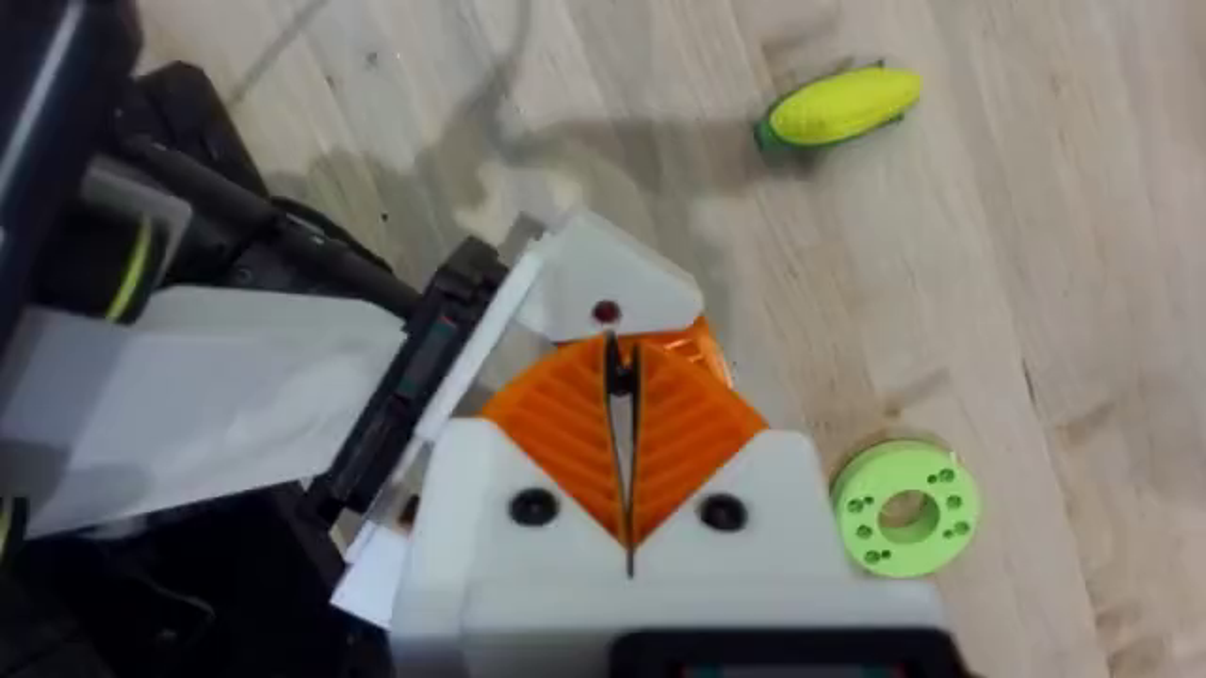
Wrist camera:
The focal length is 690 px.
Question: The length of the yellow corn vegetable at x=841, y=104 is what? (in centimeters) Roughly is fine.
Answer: 9

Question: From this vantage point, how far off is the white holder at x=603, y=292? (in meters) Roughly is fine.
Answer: 0.22

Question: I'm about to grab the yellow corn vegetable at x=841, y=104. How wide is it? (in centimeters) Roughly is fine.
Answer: 4

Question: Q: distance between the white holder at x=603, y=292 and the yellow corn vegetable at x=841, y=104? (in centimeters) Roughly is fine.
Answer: 21

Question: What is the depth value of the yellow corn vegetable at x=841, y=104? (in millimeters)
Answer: 359

